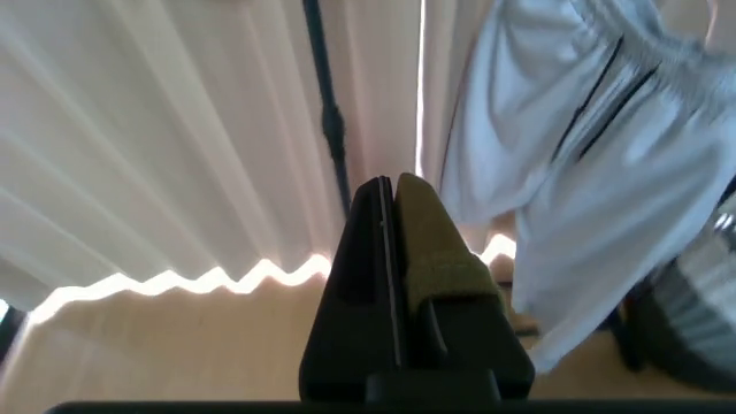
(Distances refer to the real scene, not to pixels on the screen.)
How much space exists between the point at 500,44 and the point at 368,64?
245 millimetres

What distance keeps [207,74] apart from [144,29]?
11.2cm

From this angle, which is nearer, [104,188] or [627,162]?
[627,162]

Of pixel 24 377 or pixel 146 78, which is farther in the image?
pixel 24 377

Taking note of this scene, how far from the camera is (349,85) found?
30.63 inches

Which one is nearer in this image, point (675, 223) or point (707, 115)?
point (707, 115)

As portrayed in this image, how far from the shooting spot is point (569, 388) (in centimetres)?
106.7

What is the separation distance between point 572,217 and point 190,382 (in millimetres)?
1212

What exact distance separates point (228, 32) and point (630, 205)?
671mm

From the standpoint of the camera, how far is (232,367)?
122.3cm

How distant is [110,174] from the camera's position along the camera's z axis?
88.7 centimetres

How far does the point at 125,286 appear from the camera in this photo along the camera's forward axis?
141.5cm

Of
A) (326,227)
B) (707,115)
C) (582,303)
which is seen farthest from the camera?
(326,227)

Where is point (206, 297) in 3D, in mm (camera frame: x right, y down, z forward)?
(-571, 330, 1372)

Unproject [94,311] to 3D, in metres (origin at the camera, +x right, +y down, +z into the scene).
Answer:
(-0.994, 0.388, 1.390)

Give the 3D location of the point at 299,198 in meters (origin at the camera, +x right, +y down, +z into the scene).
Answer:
(-0.178, -0.023, 1.056)

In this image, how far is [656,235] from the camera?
0.503 metres

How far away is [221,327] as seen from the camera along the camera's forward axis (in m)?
1.302

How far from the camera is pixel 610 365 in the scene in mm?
1087

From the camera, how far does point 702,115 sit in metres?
0.386

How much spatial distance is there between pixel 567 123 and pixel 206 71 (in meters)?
0.592

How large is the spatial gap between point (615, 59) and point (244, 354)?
1247mm

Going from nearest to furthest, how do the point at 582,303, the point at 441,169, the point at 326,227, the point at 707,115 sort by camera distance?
the point at 707,115, the point at 582,303, the point at 441,169, the point at 326,227
